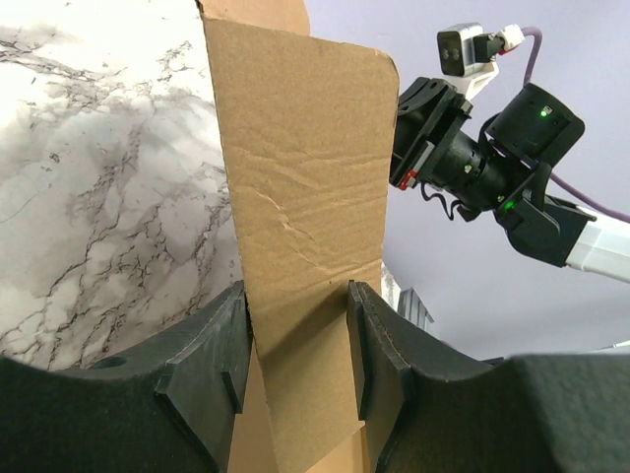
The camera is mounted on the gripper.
depth from camera for pixel (x=223, y=241)
In cm, please. Digits only.
Answer: 37.8
What's nearer the camera in this picture, pixel (x=478, y=376) or pixel (x=253, y=305)?
Answer: pixel (x=478, y=376)
Need to know if pixel (x=296, y=313) is further from the camera than pixel (x=50, y=141). Reply YES or NO.
Answer: NO
What's the distance from my viewpoint to pixel (x=282, y=255)? In cm, please. Digits only.
Answer: 12.7
depth of pixel (x=495, y=340)
In cm, please. Digits only.
Answer: 79.2
